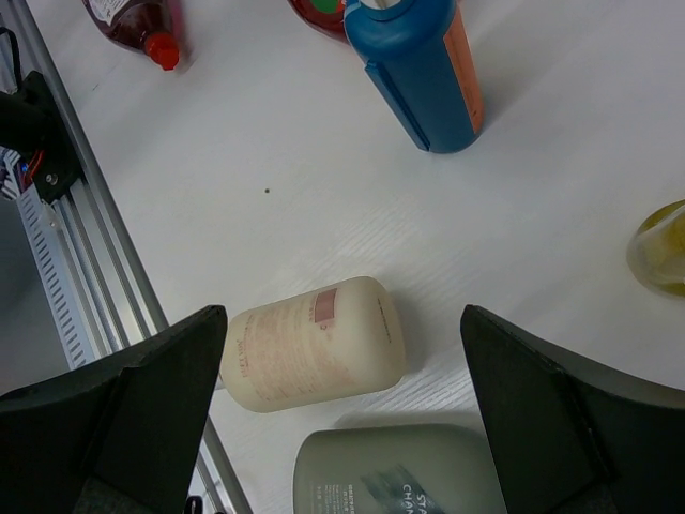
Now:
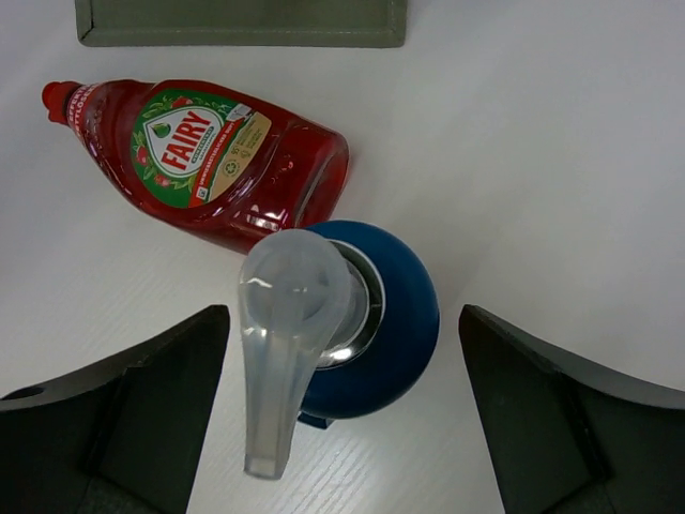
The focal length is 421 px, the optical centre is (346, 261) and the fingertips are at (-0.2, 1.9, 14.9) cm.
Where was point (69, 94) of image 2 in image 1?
out of view
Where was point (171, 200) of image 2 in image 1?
[323, 8]
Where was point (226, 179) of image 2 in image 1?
out of view
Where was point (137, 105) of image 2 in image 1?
out of view
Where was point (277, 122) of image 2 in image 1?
out of view
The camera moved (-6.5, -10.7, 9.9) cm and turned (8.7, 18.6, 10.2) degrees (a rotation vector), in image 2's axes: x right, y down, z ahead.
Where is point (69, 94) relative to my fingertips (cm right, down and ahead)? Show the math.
In image 1: out of view, so can't triangulate
Depth by eye ~ 26.1 cm
Right of the camera ~ -17.5 cm
Down from the camera ~ -10.5 cm
From the fingertips = (right, down, depth) - fingertips = (-17.5, -10.5, 26.1) - (-0.2, 1.9, 14.9) = (-17.3, -12.4, 11.2) cm
Is that point where the fingertips would close? no
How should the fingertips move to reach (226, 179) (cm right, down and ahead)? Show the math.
In image 1: out of view, so can't triangulate
Depth by eye ~ 22.6 cm
Right of the camera = (x - centre x) * depth / focal length = (226 - 346) * 22.6 / 421 = -6.4 cm
Down from the camera = (y - centre y) * depth / focal length = (179 - 261) * 22.6 / 421 = -4.4 cm
From the fingertips = (right, down, depth) - fingertips = (-6.4, -4.4, 22.6) - (-0.2, 1.9, 14.9) = (-6.2, -6.3, 7.7) cm
Is that point where the fingertips would close? no
